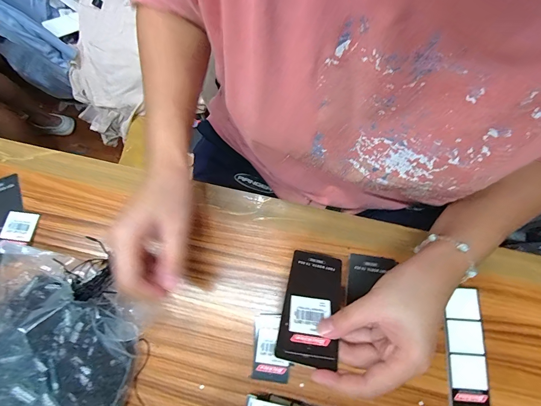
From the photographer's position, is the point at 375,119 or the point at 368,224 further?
the point at 368,224

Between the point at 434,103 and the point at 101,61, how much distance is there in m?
0.91

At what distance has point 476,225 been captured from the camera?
25.6cm

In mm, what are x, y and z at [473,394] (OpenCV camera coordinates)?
(201, 190, 288)

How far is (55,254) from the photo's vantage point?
306 mm

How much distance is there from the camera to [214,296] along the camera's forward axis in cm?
32.4

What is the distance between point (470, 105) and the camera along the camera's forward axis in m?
0.19

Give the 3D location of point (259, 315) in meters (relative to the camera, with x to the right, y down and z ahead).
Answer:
(-0.012, 0.123, 0.317)

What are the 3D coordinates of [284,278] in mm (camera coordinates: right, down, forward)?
(16, 84, 326)

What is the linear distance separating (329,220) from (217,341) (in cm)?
18.3

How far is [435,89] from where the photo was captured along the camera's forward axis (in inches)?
7.51

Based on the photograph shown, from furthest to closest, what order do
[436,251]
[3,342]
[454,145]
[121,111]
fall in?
1. [121,111]
2. [3,342]
3. [436,251]
4. [454,145]

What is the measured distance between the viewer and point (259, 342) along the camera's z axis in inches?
12.20

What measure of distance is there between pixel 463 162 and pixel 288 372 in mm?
257

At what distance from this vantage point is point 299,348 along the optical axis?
0.23 m

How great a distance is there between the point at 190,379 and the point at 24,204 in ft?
0.93

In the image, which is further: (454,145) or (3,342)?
(3,342)

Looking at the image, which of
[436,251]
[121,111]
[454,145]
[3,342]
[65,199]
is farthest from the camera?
[121,111]

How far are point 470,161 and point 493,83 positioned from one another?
61 mm

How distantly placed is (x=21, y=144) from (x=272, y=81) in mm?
364

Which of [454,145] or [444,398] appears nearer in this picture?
[454,145]

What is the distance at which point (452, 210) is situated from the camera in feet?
0.95

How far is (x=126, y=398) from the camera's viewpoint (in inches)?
11.75
